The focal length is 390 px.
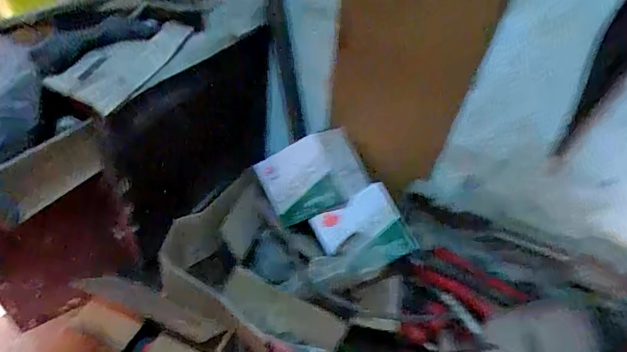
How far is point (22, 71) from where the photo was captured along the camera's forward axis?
67.9cm

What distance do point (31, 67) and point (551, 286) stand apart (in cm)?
140.9

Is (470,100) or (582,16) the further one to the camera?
(470,100)

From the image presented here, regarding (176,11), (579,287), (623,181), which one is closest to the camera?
(176,11)

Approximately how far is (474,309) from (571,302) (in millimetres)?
284

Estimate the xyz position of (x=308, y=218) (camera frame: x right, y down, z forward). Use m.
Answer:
(-0.015, 0.120, 1.105)

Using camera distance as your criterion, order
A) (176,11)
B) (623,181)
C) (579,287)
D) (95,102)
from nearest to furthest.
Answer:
(95,102)
(176,11)
(623,181)
(579,287)

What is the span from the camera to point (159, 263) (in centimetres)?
90.9

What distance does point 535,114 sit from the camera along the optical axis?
3.476ft

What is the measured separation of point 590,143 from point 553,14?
417mm

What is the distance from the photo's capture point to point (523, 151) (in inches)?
44.48

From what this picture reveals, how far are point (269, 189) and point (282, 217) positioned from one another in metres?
0.089

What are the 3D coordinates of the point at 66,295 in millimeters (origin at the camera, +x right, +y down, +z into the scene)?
(-538, 259, 848)

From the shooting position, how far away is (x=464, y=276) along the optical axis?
1.231 meters

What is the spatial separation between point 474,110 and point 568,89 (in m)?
0.220

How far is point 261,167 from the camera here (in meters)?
1.138

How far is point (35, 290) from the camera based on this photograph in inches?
32.59

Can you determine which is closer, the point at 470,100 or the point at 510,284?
the point at 470,100

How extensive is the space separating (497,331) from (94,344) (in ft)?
3.505

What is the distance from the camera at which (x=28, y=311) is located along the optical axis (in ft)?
2.773

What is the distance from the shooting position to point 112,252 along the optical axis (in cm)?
87.1

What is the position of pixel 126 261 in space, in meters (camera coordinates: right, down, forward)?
(-0.427, 0.196, 0.889)

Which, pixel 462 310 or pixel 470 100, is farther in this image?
pixel 462 310
